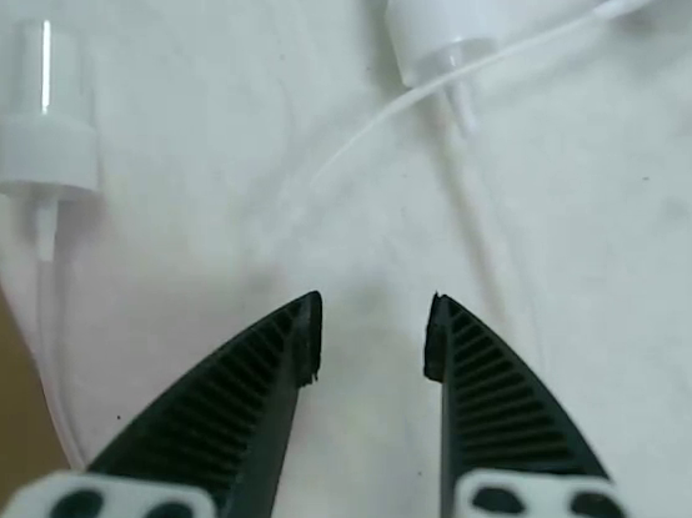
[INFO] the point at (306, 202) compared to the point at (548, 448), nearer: point at (548, 448)
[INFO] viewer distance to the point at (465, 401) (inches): 3.9
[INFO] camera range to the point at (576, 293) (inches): 5.6
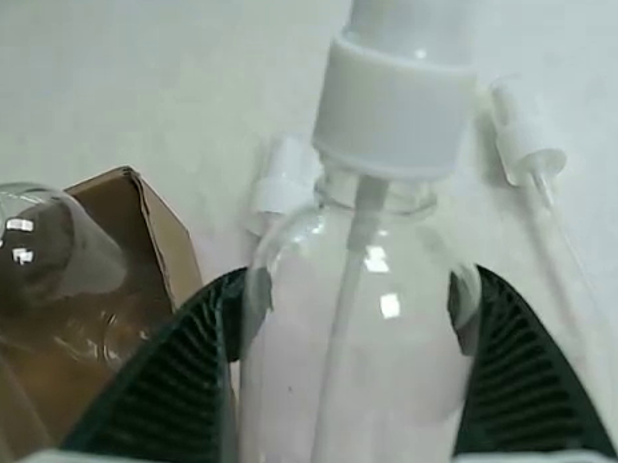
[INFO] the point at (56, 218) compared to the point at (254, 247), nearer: point at (56, 218)
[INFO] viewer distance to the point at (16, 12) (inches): 14.4
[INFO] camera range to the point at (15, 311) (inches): 6.8
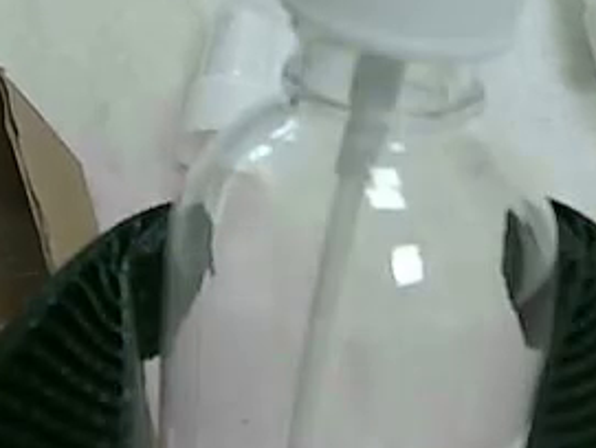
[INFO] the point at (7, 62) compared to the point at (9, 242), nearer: point at (9, 242)
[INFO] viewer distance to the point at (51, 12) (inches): 11.5
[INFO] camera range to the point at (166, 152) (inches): 10.4
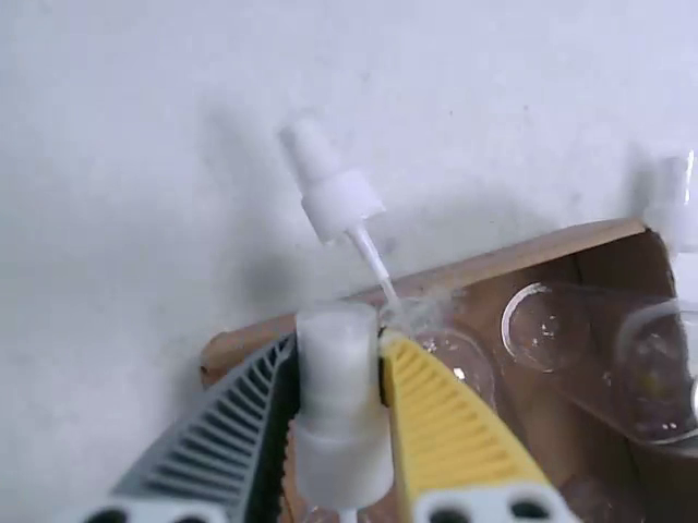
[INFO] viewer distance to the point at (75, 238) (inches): 7.4
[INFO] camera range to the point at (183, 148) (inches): 7.6
